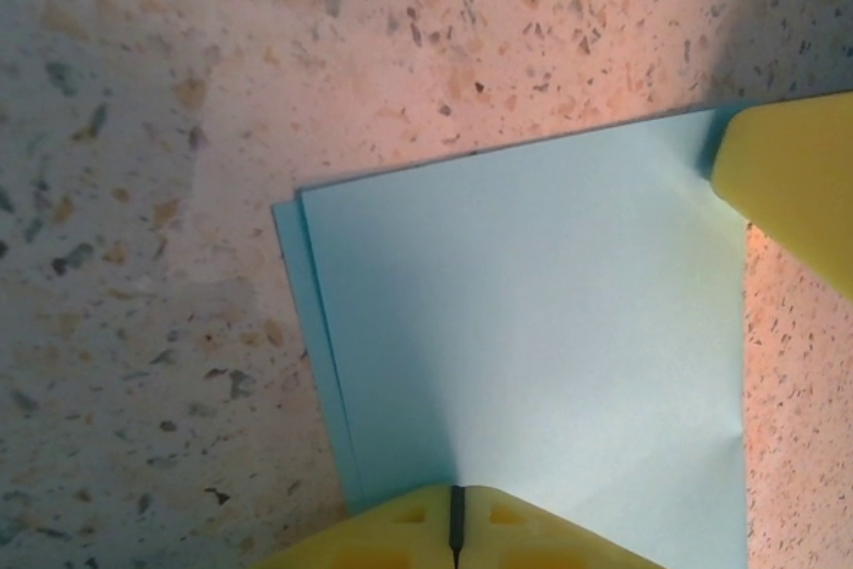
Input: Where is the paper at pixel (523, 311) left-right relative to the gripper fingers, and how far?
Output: 1.0 cm to the right.
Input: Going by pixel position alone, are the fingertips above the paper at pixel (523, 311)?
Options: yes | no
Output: no
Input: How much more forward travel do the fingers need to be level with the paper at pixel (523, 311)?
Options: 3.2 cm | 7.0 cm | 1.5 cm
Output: 1.5 cm
